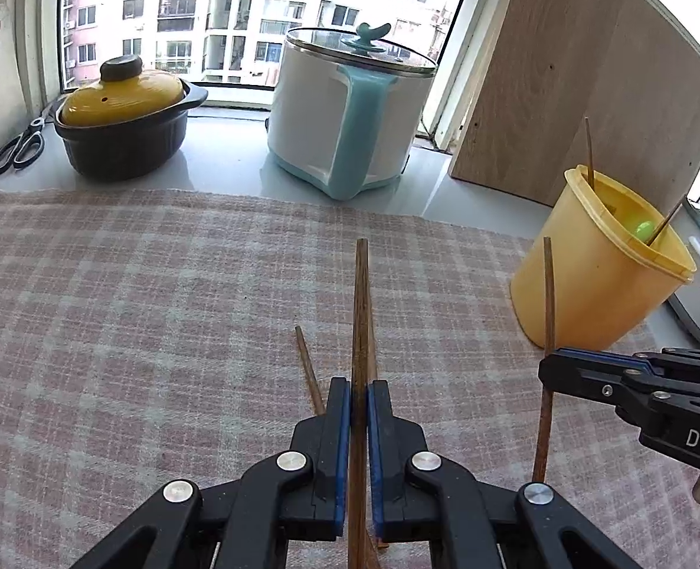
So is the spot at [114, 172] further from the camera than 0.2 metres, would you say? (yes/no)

Yes

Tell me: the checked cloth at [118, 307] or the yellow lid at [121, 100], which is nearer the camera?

checked cloth

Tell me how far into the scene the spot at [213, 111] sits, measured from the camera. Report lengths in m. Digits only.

0.463

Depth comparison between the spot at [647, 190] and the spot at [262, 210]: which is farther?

spot at [647, 190]

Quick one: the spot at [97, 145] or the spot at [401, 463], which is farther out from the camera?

spot at [97, 145]

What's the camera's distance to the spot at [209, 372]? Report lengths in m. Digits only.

0.218

